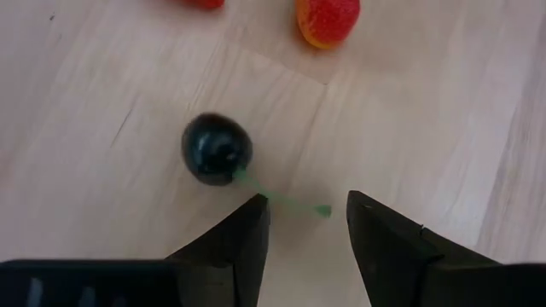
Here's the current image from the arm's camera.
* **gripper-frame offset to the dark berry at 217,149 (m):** left by 0.030 / up by 0.025 / back by 0.008
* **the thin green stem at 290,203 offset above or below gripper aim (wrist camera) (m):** up by 0.001
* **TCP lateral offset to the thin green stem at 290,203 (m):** left by 0.004
